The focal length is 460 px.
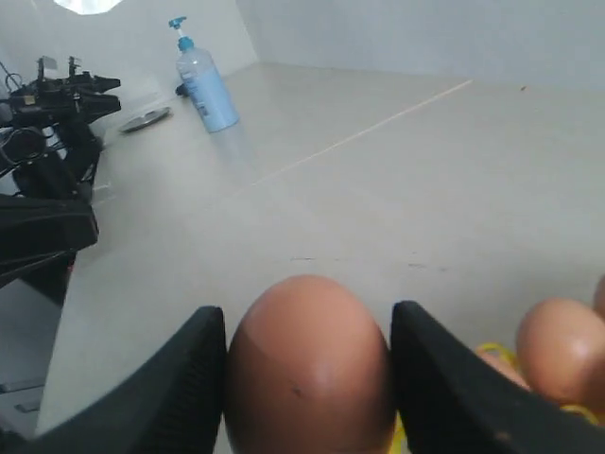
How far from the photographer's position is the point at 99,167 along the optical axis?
1239mm

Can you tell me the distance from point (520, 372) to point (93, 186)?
3.406 ft

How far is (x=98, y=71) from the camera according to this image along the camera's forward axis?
1.84 m

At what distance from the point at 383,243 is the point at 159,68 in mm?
1721

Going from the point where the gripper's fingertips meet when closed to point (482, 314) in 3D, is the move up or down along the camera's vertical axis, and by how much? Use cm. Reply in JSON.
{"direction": "down", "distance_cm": 4.0}

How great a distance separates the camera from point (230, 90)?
1.59 m

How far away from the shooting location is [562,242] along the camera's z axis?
14.41 inches

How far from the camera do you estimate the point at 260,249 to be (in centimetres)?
53.0

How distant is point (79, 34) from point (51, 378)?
5.499ft

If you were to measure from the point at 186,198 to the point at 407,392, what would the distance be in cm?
70.2

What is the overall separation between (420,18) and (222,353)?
0.85 metres

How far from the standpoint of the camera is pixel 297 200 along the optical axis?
610mm

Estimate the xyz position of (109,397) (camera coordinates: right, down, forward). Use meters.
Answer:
(-0.032, 0.031, 0.077)

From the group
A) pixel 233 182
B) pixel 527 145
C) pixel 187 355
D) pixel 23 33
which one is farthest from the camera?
pixel 23 33

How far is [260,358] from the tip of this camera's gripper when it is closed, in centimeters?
2.1

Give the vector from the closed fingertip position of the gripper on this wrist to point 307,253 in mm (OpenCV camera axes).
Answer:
(6, 13, 365)

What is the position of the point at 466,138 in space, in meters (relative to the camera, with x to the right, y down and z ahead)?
(0.211, -0.089, 0.597)

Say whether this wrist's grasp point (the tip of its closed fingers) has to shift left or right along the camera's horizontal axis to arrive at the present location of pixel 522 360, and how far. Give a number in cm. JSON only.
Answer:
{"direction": "right", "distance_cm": 10.1}

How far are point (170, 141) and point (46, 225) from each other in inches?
38.58

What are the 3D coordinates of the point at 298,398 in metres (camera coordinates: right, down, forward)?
(-0.001, 0.039, 0.095)

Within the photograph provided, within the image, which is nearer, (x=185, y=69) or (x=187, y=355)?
(x=187, y=355)

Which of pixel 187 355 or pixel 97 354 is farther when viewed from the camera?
pixel 97 354

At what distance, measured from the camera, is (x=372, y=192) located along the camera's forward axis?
1.822 ft

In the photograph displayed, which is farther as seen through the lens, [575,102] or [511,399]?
[575,102]

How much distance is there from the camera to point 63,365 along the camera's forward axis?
46.8 cm

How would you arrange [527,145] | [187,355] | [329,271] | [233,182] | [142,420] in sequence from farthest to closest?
1. [233,182]
2. [527,145]
3. [329,271]
4. [187,355]
5. [142,420]

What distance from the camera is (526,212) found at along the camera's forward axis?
41.7cm
